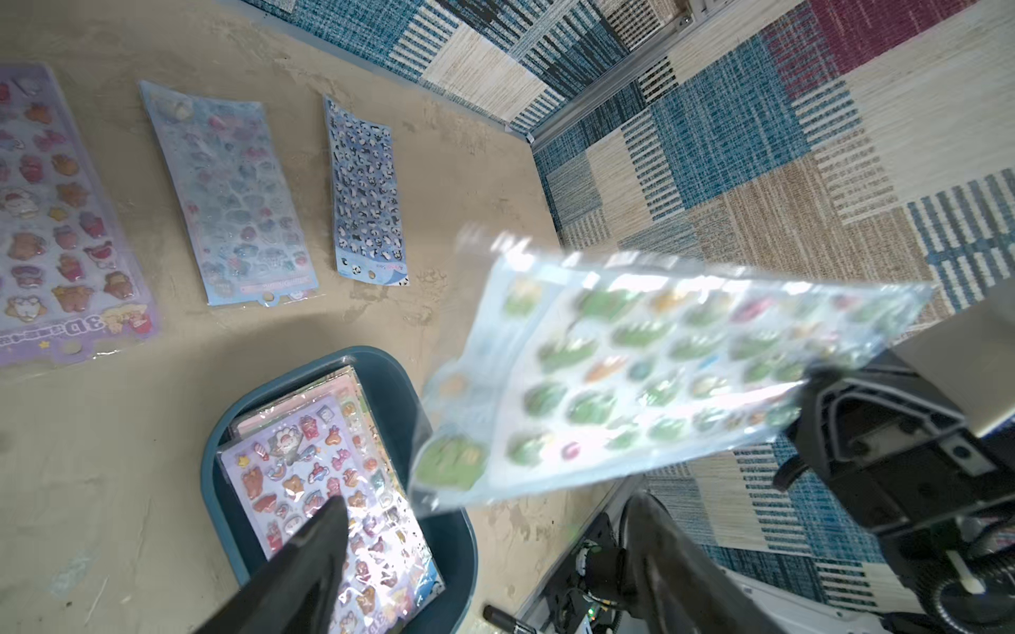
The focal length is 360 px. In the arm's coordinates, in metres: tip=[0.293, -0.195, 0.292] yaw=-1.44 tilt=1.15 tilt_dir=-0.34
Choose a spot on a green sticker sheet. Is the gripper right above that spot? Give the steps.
Green sticker sheet: pixel (660, 373)
Where the gripper would land: (242, 507)
Gap right in the picture ~ 0.061 m
Gap up in the picture ~ 0.041 m
Picture right, in the arm's axes = (cos(yaw), sin(yaw)) = (cos(-1.44), sin(-1.44)) = (0.130, -0.991)
Picture up, in the arm's axes = (-sin(yaw), cos(yaw)) = (0.991, 0.130)
Move = gap right * picture right + gap up * picture up = 0.061 * (0.130, -0.991) + 0.041 * (0.991, 0.130) = (0.049, -0.055) m
Target = tip + move = (0.293, -0.195) + (0.049, -0.055) = (0.342, -0.250) m
Length of the move = sqrt(0.049**2 + (-0.055)**2) = 0.074 m
Lined up (within 0.02 m)? 0.074 >= 0.02, so no
